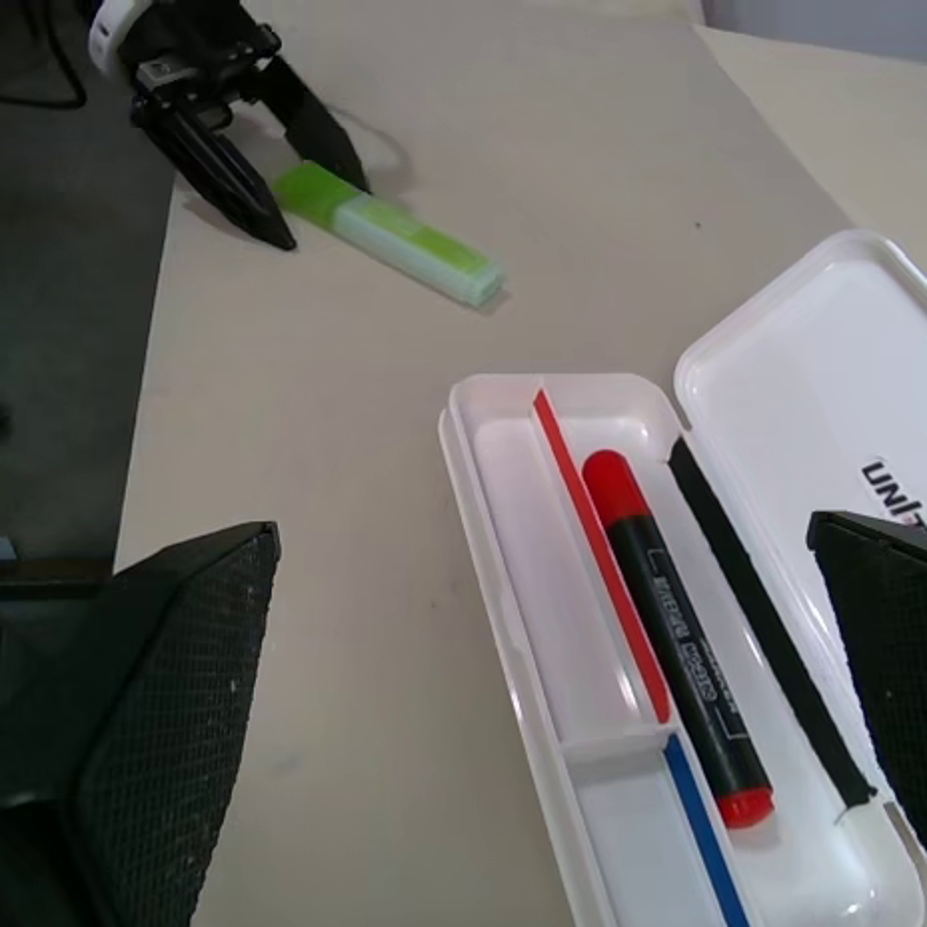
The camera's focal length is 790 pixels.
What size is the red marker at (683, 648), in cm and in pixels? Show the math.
True span ≈ 12.7 cm
Edge pixels: (602, 452), (755, 822)
Apparent span = √((755 − 602)² + (822 − 452)²) = 400 px
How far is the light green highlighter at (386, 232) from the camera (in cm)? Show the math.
True span ≈ 11.2 cm
Edge pixels: (283, 177), (496, 291)
Apparent span = √((496 − 283)² + (291 − 177)²) = 242 px
Distance = focal length × true span / apparent span = 790 × 11.2 / 242 = 36.6 cm
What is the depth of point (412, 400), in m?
0.301
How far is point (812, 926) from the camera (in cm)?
20.5
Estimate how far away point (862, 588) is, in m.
0.092
